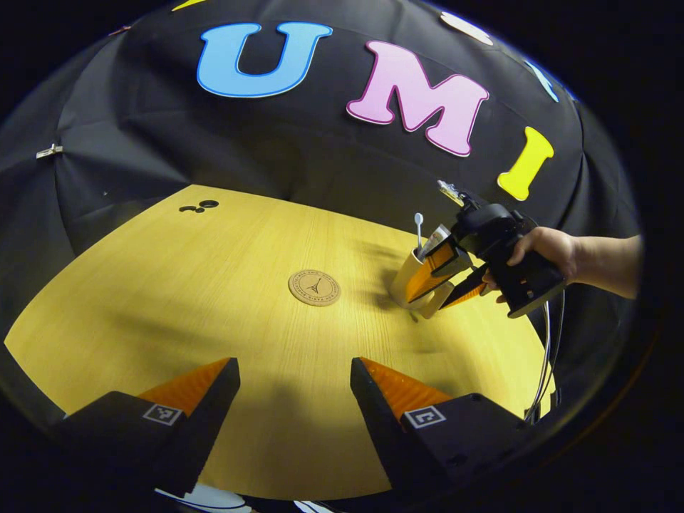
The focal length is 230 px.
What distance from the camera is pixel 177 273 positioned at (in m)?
0.289

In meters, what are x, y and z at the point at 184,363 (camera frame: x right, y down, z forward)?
(-0.168, 0.136, 0.182)

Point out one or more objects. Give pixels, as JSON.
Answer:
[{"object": "cup", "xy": [404, 278]}]

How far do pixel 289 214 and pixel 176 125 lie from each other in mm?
458

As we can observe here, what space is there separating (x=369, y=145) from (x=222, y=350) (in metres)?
0.583

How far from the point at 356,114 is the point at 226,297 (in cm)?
53.6

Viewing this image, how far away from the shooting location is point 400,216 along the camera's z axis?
0.671 m

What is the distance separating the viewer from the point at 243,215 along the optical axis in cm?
51.8

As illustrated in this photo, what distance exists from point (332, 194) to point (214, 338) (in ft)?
1.737

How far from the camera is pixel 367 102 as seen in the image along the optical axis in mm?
434

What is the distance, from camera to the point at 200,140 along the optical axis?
0.466 meters

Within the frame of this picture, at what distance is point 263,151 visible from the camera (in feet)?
1.734

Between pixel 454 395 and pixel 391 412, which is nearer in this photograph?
pixel 391 412

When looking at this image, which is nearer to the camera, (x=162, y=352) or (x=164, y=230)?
(x=162, y=352)

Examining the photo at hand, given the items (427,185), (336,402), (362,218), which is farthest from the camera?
(362,218)

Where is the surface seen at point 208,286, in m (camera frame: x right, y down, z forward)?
(-0.197, 0.050, 0.295)

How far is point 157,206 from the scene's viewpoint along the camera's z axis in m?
0.436

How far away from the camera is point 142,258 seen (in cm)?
28.1
